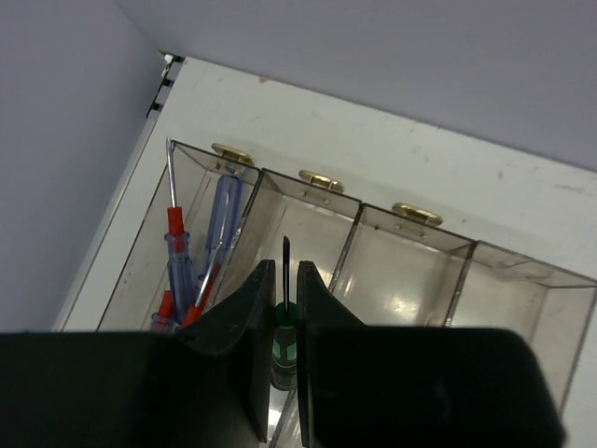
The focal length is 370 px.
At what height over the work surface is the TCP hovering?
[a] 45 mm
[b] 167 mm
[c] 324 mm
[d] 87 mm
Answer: b
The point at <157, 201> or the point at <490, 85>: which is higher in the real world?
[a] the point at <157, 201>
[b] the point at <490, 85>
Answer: b
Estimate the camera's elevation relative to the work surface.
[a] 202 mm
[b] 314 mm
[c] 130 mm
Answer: b
